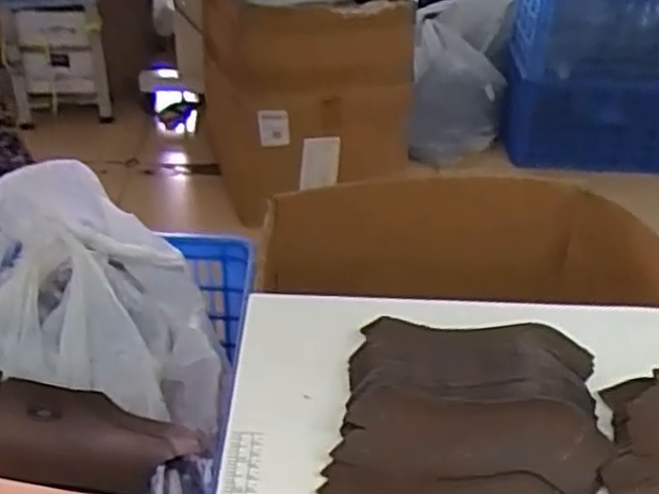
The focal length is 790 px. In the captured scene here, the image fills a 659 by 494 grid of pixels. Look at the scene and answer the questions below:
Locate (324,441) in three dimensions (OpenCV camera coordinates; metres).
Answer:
(-0.004, 0.134, 0.545)

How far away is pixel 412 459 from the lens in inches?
20.46

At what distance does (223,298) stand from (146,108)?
1705mm

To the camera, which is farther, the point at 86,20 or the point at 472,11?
the point at 472,11

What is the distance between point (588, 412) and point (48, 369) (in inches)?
23.48

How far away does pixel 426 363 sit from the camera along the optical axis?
1.924 ft

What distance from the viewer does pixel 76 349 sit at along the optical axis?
905 mm

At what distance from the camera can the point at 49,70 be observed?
7.845 feet

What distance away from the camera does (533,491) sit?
1.671ft

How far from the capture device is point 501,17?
2473 mm

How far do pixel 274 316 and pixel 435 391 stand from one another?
166mm

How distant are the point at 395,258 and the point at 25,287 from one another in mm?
528

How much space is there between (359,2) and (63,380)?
4.638 ft

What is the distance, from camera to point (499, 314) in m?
0.658

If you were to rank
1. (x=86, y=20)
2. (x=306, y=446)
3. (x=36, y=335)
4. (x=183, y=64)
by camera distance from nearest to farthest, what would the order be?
1. (x=306, y=446)
2. (x=36, y=335)
3. (x=86, y=20)
4. (x=183, y=64)

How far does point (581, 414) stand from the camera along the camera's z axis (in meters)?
0.536

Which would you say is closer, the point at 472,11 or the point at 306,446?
the point at 306,446

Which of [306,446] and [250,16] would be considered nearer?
[306,446]

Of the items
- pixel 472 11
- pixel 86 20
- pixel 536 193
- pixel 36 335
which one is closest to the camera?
pixel 36 335

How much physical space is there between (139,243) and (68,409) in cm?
24.0

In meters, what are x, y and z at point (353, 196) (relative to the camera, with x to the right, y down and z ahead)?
(0.035, -0.073, 1.140)

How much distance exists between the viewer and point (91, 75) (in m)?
2.401

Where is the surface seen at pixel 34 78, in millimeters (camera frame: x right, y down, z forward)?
(-898, -514, 2399)
